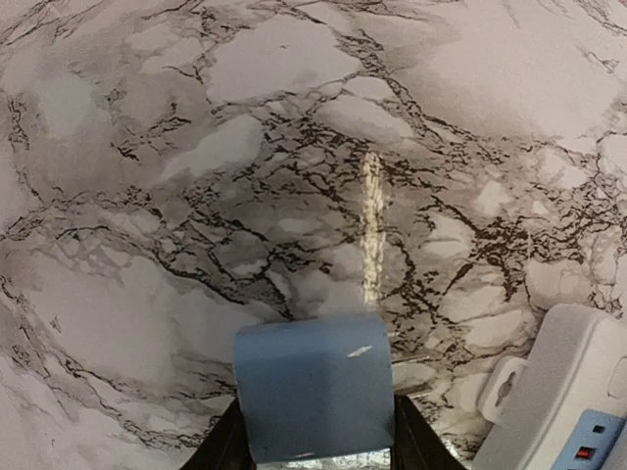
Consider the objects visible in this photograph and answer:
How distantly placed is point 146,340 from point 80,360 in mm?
38

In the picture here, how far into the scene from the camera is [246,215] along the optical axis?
111mm

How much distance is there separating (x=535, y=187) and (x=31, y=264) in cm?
21.8

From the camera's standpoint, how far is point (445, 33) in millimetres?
115

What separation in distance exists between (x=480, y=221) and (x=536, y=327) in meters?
0.05

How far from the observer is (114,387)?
10.8cm

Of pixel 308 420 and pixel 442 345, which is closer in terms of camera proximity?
pixel 308 420

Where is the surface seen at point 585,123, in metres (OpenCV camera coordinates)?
(0.124, -0.055, 0.114)

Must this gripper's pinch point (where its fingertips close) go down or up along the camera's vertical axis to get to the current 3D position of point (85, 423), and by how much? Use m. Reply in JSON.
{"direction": "down", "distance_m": 0.028}

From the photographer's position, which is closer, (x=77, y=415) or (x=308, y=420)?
(x=308, y=420)

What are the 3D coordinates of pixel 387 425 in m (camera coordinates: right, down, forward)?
(0.019, 0.053, 0.084)

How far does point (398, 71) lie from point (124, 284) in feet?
0.43

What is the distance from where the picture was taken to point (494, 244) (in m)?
0.11

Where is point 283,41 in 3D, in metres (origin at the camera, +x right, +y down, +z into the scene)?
(-0.014, -0.079, 0.114)

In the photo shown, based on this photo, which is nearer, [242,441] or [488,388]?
[242,441]

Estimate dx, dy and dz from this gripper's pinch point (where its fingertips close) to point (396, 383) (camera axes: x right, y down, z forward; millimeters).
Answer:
(26, -2, 16)

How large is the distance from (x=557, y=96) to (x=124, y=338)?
21.1cm

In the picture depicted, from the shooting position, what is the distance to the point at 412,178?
0.11 m

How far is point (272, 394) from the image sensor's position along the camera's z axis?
0.09m

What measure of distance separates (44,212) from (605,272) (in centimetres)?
25.2

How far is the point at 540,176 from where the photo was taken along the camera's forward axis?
0.11 meters

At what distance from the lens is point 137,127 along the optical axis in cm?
11.2

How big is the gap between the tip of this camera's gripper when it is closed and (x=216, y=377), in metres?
0.04

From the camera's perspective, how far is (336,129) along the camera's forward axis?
112mm

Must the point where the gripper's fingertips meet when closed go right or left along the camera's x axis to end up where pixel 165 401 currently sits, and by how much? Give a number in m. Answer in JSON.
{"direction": "left", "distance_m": 0.060}
